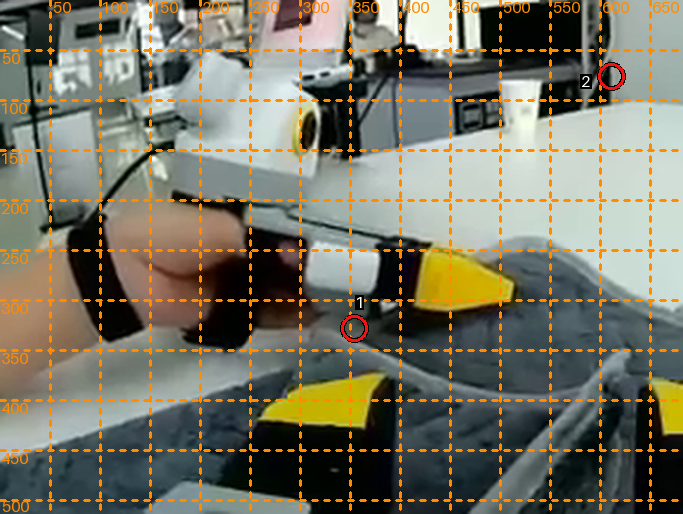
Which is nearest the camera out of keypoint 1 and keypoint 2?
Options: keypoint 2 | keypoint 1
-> keypoint 1
